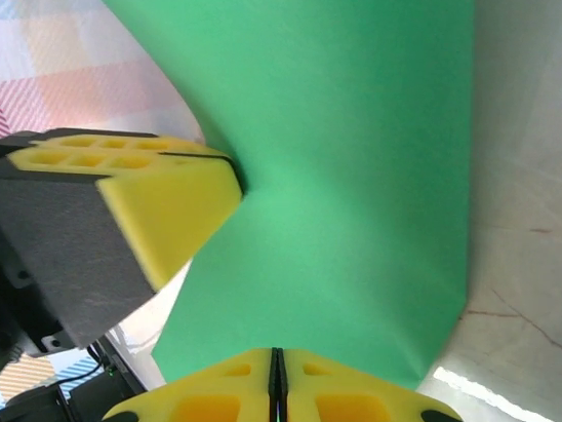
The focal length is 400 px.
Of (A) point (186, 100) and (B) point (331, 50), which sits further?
(A) point (186, 100)

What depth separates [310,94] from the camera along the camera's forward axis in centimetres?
9.3

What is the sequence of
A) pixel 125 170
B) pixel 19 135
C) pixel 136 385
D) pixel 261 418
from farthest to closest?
pixel 136 385
pixel 19 135
pixel 125 170
pixel 261 418

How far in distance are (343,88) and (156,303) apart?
224mm

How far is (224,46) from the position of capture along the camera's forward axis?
0.112m

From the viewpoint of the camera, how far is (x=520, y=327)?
0.239 ft

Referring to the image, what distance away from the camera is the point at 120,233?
10.4cm

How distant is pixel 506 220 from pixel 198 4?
98 mm

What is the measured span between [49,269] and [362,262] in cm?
8.4

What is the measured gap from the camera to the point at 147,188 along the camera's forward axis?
10.4 cm

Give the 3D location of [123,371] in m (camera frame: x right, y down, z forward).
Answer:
(-0.195, 0.198, 0.488)

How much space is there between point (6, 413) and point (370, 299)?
473mm

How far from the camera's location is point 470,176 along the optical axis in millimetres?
71

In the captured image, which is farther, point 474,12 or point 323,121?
point 323,121

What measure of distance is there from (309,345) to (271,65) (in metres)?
0.083

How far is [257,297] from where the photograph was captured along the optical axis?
0.467 ft

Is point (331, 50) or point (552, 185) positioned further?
point (331, 50)

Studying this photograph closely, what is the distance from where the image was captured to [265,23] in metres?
0.096

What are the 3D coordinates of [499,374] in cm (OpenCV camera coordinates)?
(4.3, 3.2, 8.0)

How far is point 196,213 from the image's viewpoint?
11.5 cm

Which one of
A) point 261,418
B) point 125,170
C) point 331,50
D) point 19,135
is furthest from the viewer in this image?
point 19,135

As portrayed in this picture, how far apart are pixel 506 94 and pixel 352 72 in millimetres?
30

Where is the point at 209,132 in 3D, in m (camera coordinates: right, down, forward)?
(-0.024, -0.026, 0.135)
